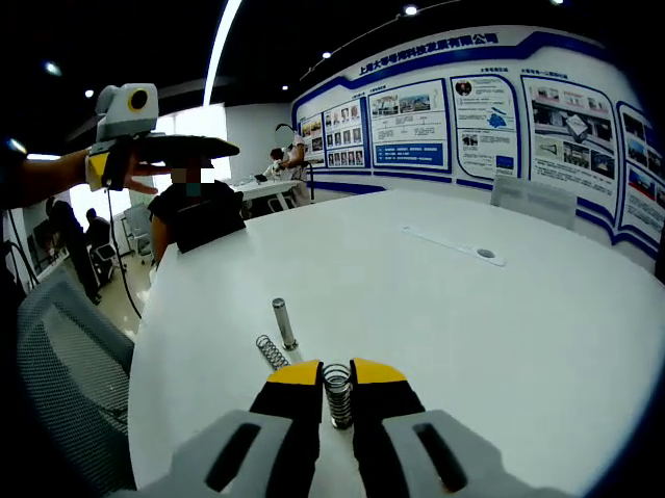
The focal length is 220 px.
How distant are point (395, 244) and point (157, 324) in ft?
1.48

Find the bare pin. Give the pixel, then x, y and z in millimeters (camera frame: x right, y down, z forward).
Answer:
(279,321), at (-49, 67, 191)

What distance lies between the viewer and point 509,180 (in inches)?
27.15

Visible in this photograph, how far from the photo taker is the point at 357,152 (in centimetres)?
301.6

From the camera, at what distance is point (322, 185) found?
411.6 cm

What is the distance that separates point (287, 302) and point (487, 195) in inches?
83.89

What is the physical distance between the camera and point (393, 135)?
93.10 inches

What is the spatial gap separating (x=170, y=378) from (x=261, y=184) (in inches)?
100.61

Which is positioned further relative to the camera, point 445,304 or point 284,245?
point 284,245

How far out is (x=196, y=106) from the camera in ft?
10.38

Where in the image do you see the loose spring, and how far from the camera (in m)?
[272, 352], 0.192 m

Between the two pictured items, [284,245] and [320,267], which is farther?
[284,245]

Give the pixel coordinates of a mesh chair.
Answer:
(62, 355)

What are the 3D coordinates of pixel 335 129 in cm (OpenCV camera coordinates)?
(4.3, -197.9, 324.3)

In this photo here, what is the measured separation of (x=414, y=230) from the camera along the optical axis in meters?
0.50

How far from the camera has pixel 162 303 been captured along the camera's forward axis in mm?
287

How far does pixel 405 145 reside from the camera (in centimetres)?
228.6

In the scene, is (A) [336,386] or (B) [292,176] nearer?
(A) [336,386]

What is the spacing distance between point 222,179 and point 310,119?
7.084ft

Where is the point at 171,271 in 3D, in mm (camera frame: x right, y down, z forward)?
(-373, 49, 405)
